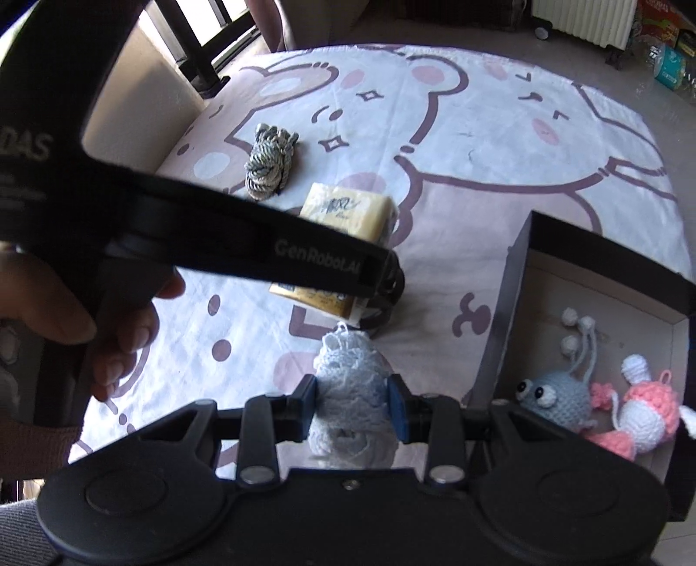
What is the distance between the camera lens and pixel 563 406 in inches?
6.17

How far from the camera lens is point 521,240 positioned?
0.198 m

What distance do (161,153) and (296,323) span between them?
1.360 feet

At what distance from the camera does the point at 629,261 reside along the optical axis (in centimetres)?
17.2

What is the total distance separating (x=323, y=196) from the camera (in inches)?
7.36

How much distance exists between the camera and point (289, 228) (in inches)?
3.19

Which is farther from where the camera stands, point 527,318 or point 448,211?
point 448,211

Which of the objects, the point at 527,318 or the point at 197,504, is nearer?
the point at 197,504

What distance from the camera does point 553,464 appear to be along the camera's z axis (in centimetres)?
5.2

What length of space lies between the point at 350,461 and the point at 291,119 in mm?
394

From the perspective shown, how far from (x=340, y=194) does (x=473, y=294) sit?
0.434 ft

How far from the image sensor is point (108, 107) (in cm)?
31.2

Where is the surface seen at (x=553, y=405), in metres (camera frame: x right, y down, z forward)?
(0.120, 0.063, 0.160)

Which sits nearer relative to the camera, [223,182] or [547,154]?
[547,154]

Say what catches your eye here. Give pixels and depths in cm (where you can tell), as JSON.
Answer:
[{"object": "grey crochet toy", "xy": [557, 396], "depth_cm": 16.1}, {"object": "pink crochet toy", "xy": [648, 405]}]

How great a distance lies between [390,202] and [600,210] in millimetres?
244

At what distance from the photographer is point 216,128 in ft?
1.321

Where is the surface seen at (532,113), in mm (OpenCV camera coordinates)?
(221, -234, 308)
